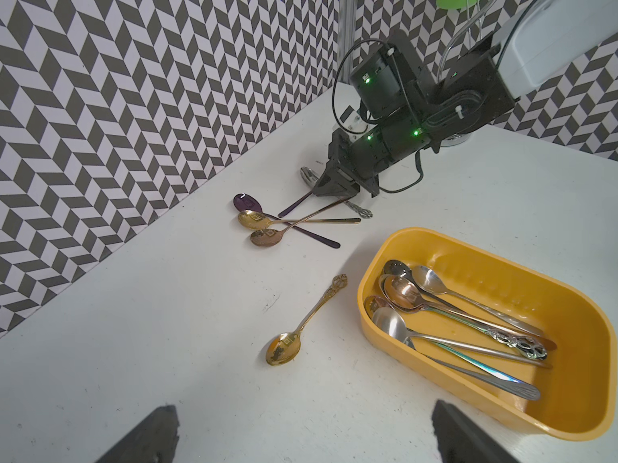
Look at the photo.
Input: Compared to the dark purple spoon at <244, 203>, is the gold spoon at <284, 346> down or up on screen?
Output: down
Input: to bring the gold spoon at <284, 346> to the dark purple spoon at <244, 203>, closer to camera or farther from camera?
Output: farther
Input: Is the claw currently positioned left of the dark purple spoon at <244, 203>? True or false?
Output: false
